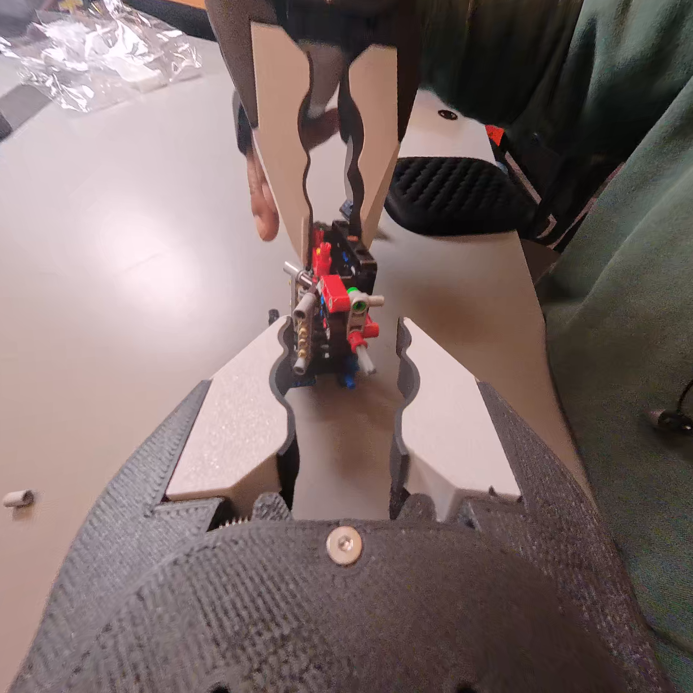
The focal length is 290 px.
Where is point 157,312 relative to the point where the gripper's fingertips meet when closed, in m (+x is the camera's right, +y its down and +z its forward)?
(-0.149, -0.013, 0.077)

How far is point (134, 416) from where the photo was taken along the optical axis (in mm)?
190

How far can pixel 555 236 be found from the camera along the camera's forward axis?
938 mm

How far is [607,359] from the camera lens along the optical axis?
0.676 feet

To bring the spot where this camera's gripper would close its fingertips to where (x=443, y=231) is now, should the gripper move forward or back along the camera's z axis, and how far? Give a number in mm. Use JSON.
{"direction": "forward", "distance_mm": 173}

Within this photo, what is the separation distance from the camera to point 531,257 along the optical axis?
43.3cm

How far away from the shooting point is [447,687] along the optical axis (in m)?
0.037

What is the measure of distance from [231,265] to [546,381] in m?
0.297

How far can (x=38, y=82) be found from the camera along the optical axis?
34.1 centimetres

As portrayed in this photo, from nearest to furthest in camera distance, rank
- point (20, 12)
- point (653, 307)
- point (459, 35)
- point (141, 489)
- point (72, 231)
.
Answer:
point (141, 489) < point (653, 307) < point (459, 35) < point (72, 231) < point (20, 12)

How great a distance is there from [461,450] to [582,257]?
0.290m

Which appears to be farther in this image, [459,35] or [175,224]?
[175,224]

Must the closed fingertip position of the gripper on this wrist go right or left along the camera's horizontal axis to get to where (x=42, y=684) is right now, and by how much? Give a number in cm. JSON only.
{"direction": "left", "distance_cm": 4.1}

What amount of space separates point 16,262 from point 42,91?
0.266 m

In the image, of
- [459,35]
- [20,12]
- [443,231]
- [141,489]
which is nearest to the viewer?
[141,489]

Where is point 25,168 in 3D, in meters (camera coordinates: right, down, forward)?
(-0.311, -0.173, 0.282)

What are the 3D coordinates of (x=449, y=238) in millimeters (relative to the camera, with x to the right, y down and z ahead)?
(117, -123, 329)

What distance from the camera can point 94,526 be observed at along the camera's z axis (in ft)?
0.183

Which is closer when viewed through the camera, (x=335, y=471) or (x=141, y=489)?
(x=141, y=489)

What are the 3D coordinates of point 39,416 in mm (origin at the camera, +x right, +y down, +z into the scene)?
(-192, 44, 182)

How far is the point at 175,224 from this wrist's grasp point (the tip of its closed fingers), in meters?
0.229

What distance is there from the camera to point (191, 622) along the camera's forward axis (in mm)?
42

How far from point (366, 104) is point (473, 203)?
0.240m

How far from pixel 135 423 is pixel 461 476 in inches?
8.08

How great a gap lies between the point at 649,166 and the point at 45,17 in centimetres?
66.5

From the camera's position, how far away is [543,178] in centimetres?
86.0
